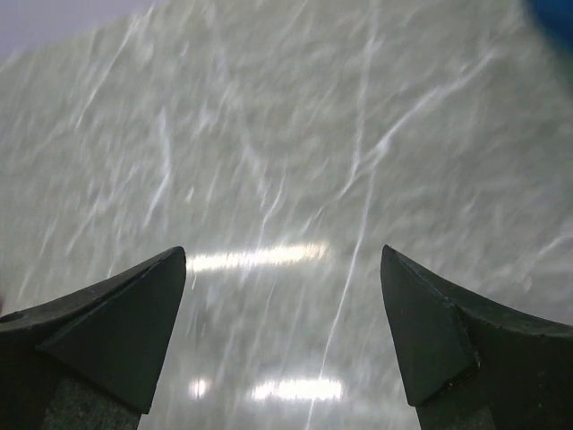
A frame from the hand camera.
closer one (the point at (212, 297), the point at (25, 38)): point at (212, 297)
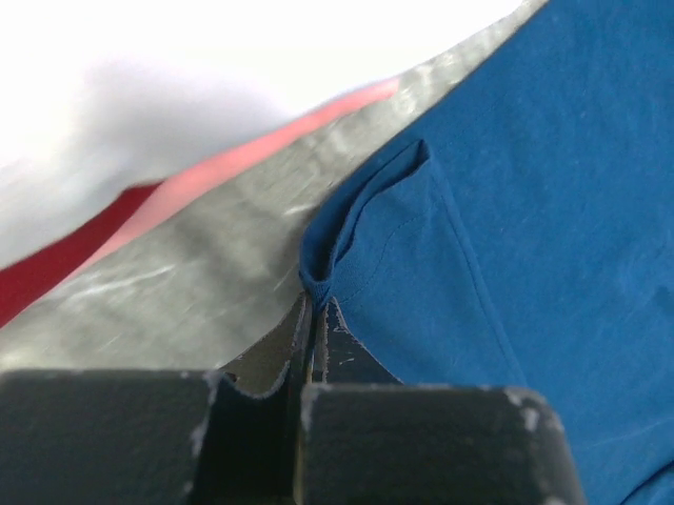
closer one (the point at (321, 180), the point at (605, 95)): point at (321, 180)
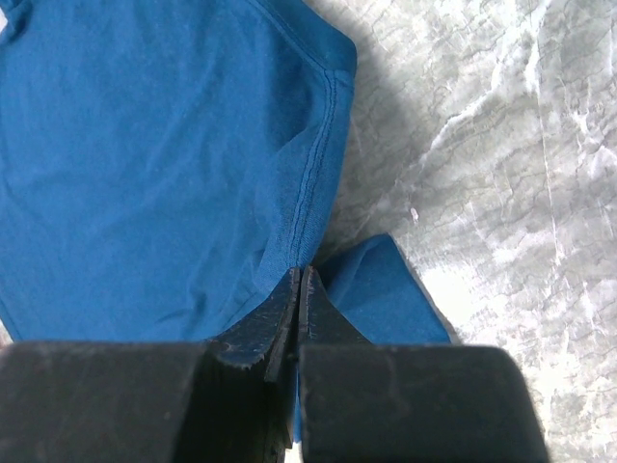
closer one (the point at (36, 192), the point at (213, 335)): point at (213, 335)
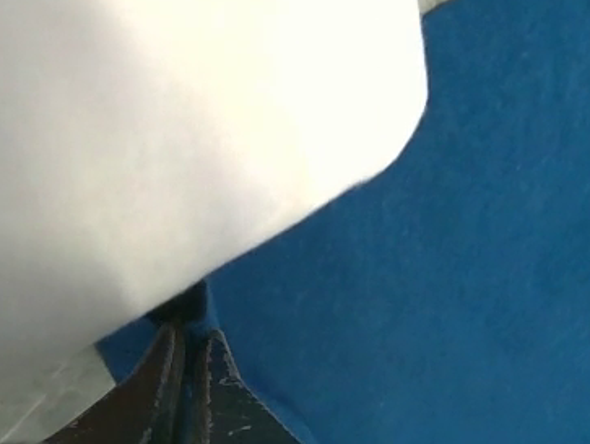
closer one (the point at (527, 301), the point at (467, 49)): point at (467, 49)
